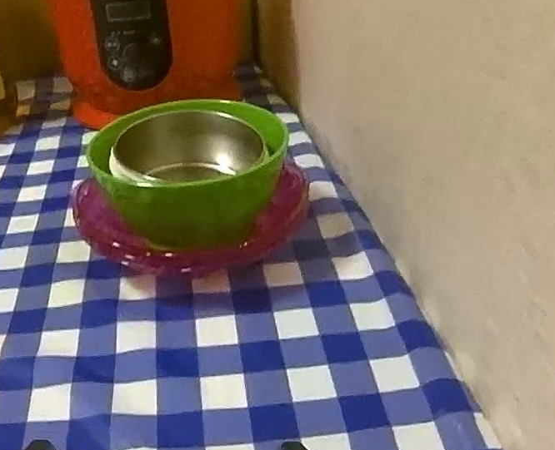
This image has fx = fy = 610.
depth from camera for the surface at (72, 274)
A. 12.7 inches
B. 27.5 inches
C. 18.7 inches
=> C.
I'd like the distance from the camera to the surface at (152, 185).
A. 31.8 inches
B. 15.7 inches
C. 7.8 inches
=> B.
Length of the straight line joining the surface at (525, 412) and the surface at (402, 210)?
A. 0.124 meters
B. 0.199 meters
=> B.
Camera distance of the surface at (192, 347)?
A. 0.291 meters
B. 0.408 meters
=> B.
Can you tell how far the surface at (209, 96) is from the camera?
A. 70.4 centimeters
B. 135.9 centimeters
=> A.
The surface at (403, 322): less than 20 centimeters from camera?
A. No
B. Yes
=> A.
